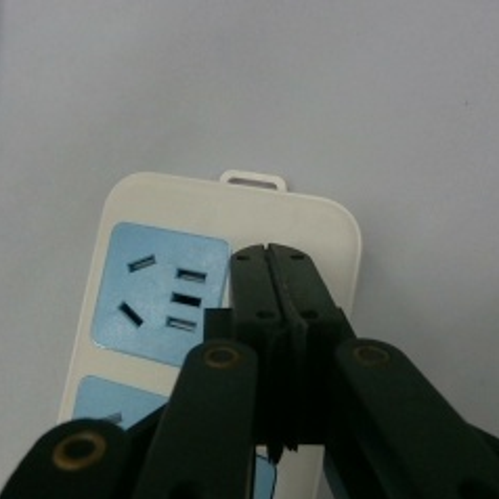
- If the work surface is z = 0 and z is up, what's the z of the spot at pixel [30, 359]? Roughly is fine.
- It's 0 inches up.
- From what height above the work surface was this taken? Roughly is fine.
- It's 6 inches up.
